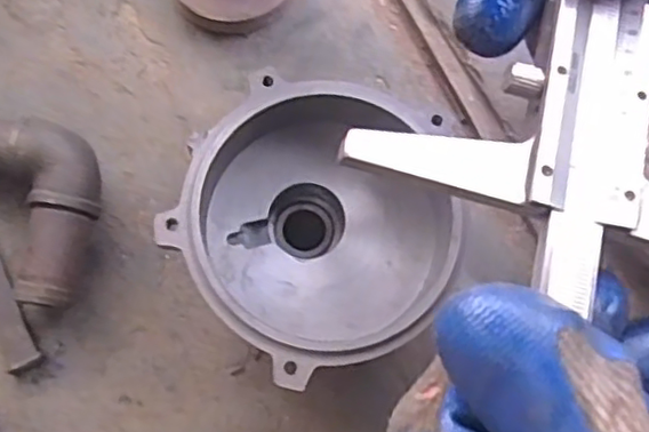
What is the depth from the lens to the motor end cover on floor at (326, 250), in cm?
53.1
